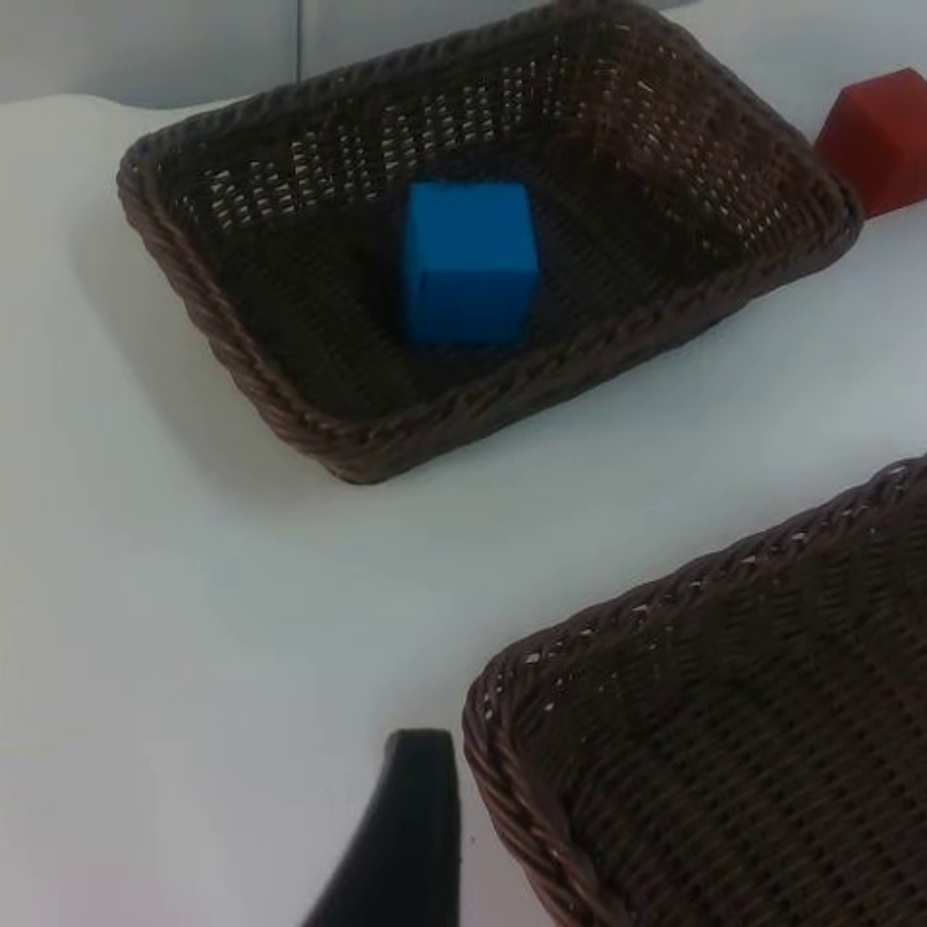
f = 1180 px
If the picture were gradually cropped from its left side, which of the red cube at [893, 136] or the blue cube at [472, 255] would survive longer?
The red cube.
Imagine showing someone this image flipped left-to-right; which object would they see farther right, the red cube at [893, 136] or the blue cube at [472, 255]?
The blue cube.
